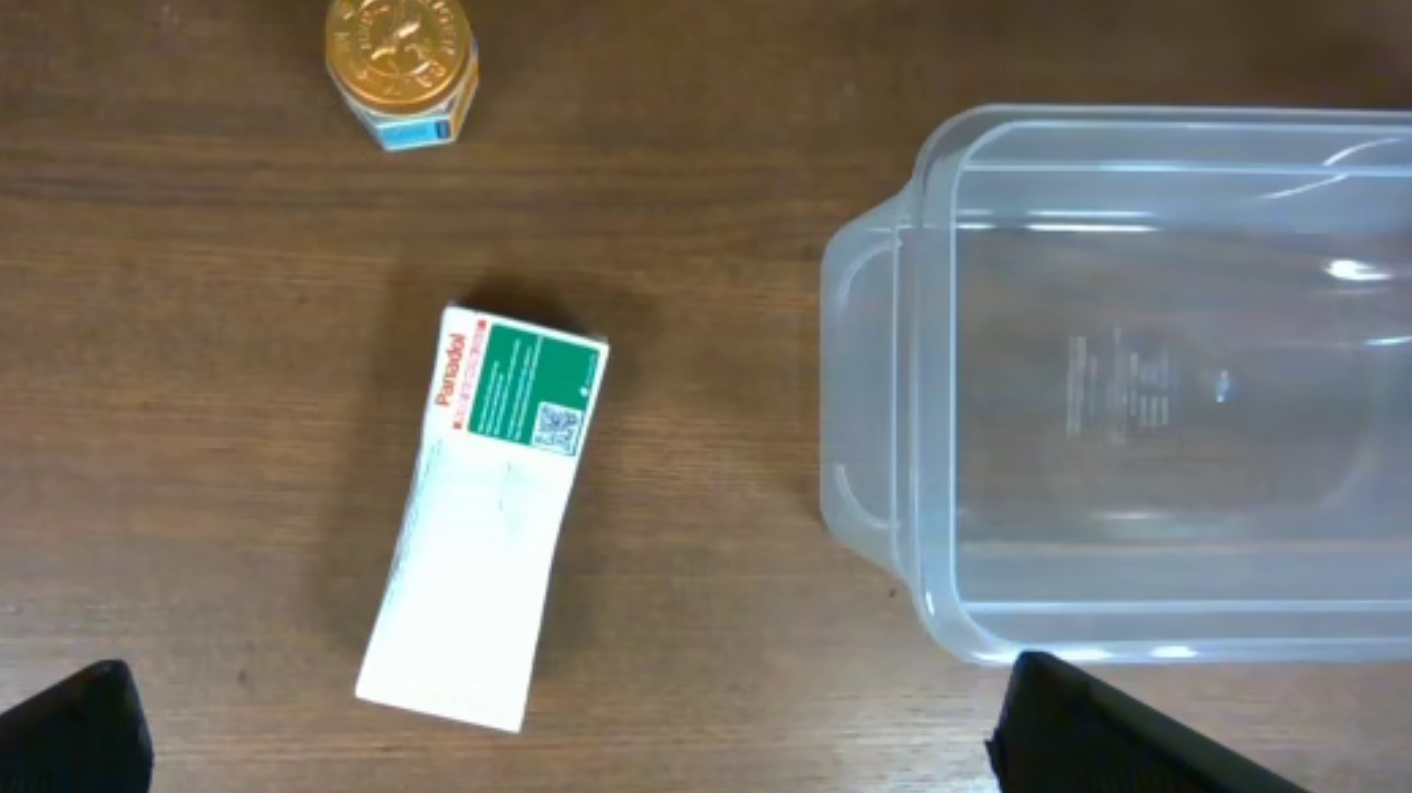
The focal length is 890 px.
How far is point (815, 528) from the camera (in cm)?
30.3
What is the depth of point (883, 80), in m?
0.306
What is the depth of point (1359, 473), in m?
0.320
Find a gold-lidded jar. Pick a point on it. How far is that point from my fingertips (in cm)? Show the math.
Where the fingertips would meet: pixel (574, 705), depth ≈ 9.5 cm
Gold-lidded jar: pixel (400, 58), depth ≈ 24.1 cm
Forward = object depth - fingertip depth = 24.1 - 9.5 = 14.6 cm
Right of the fingertips ≈ -4.9 cm
Down from the fingertips ≈ -12.5 cm
Total distance = √(forward² + right² + down²) = √(14.6² + (-4.9)² + (-12.5)²) = 19.8 cm
